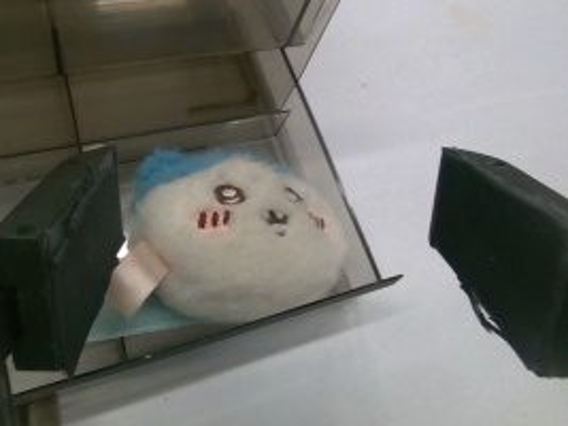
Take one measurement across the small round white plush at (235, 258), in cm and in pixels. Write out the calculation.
Actual span ~ 4.4 cm
Edges: (233, 321), (240, 157)
Span in the image = sqrt((240 - 233)**2 + (321 - 157)**2) = 164 px
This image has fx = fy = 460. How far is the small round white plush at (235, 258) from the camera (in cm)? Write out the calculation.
Depth = focal length * actual span / span in the image = 460 * 4.4 / 164 = 12.3 cm
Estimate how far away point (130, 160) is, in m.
0.164
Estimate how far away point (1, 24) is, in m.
0.108
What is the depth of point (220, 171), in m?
0.127
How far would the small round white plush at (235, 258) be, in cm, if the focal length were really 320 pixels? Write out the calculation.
Depth = focal length * actual span / span in the image = 320 * 4.4 / 164 = 8.6 cm
